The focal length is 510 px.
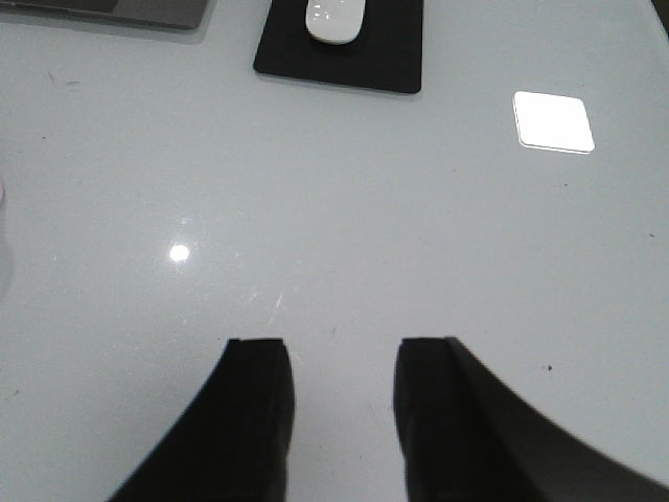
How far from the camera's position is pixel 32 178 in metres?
0.41

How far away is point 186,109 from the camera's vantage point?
0.46m

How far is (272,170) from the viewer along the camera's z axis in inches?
16.95

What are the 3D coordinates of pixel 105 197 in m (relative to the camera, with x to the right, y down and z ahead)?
(-0.176, -0.033, 0.402)

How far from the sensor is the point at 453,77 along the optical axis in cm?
51.5

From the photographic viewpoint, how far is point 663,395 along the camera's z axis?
350mm

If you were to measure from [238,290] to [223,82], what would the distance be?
220 mm

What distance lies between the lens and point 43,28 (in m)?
0.51

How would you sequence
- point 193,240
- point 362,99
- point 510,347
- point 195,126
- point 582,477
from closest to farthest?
point 582,477 → point 510,347 → point 193,240 → point 195,126 → point 362,99

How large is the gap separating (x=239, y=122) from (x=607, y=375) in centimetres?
35.0

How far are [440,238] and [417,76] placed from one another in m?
0.19

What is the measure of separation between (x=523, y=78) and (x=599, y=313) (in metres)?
0.26

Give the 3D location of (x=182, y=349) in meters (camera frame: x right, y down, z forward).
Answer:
(-0.098, 0.073, 0.341)

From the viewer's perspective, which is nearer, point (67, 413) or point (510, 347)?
point (67, 413)

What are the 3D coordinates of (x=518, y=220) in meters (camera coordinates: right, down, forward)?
(0.153, -0.016, 0.422)

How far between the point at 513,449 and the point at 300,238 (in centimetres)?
32.8

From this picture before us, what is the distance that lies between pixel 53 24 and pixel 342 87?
11.45 inches

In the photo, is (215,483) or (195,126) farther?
(195,126)

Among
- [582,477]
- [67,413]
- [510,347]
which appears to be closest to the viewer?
[582,477]

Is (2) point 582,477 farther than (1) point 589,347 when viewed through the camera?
No

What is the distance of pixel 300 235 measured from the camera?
0.40 m

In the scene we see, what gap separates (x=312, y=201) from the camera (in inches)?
16.38

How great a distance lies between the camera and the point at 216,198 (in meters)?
0.41
